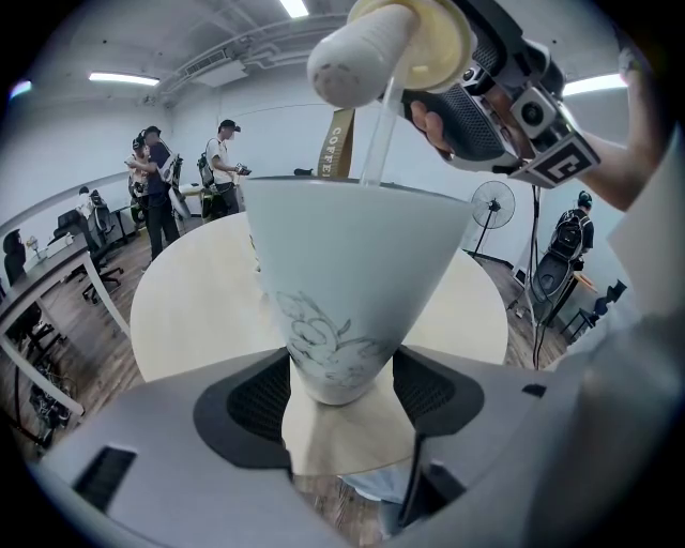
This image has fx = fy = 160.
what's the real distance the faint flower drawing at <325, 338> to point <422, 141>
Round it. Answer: 293 cm
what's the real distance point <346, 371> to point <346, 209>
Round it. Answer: 7 cm
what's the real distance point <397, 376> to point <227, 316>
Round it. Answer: 22 cm
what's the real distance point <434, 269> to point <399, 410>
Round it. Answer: 15 cm
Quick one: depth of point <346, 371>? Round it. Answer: 7 cm
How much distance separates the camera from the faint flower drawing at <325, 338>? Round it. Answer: 5 cm
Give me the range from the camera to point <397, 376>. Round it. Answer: 8 cm
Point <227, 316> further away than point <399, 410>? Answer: Yes
